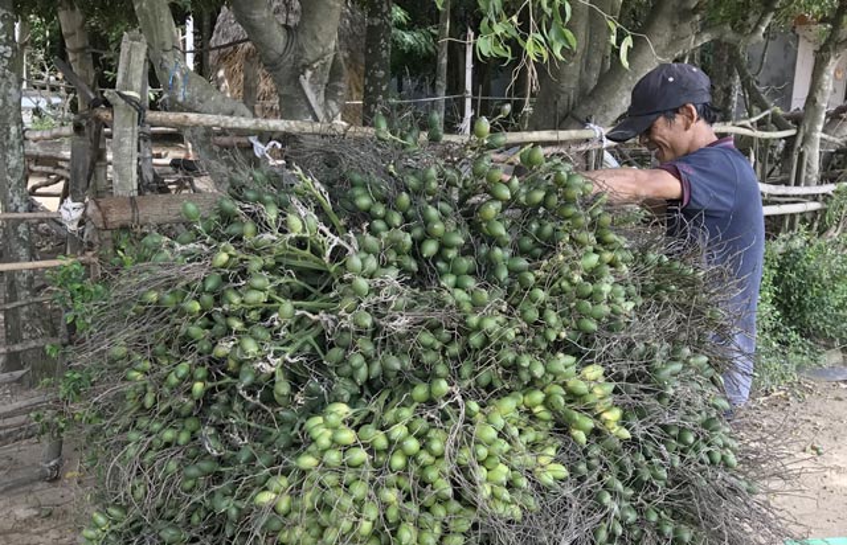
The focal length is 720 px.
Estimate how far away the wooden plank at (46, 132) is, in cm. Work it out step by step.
Opposite edges: (25, 136), (74, 132)
Physical size ~ 27.9 cm
Size in the image = sqrt((74 - 25)**2 + (136 - 132)**2) = 49 px
Distance = focal length * physical size / size in the image = 720 * 27.9 / 49 = 410.0 cm
